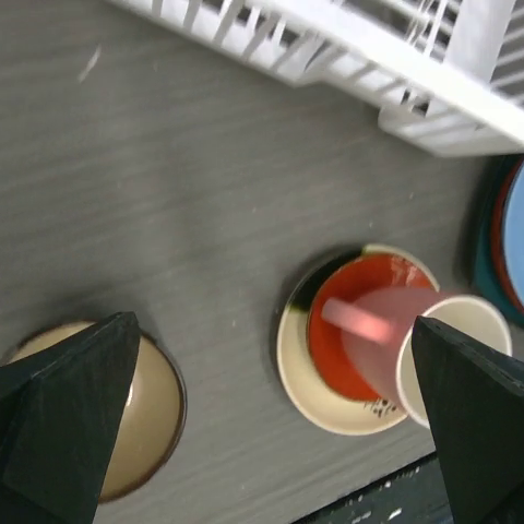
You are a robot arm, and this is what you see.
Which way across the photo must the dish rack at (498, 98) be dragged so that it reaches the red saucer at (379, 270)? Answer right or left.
Left
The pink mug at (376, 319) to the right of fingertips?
Yes
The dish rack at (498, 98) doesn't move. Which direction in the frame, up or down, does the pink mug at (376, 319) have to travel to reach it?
Up
